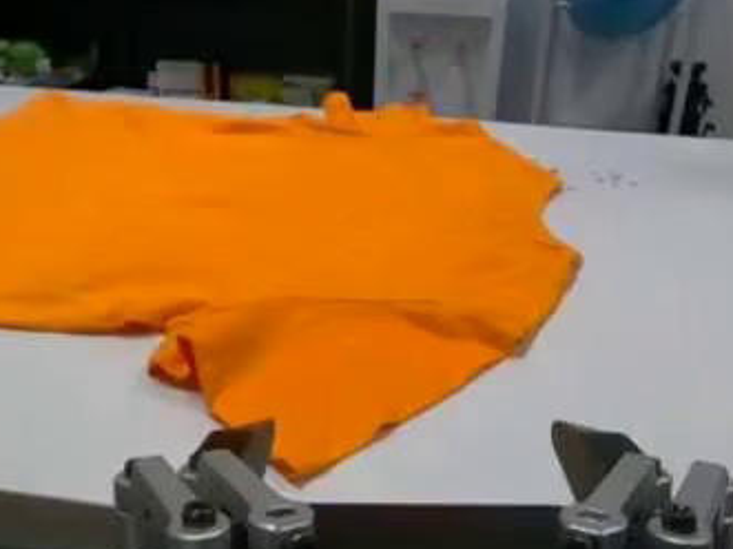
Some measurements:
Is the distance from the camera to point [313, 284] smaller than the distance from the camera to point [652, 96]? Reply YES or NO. YES
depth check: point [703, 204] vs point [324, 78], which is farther Point [324, 78]
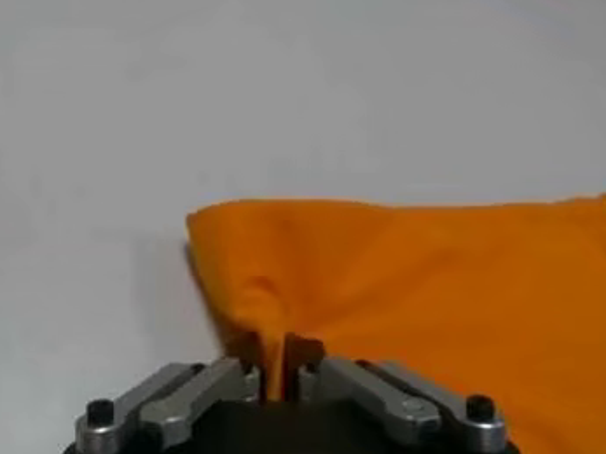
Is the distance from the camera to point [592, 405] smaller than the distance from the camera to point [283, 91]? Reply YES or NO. YES
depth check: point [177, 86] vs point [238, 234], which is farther Point [177, 86]
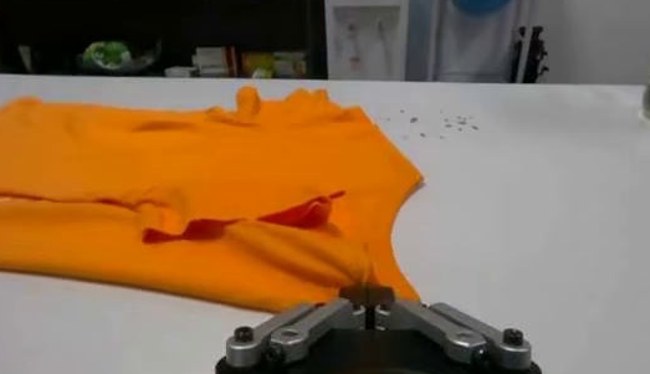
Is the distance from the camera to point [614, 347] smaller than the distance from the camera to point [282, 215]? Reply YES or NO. YES
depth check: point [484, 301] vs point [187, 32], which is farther Point [187, 32]
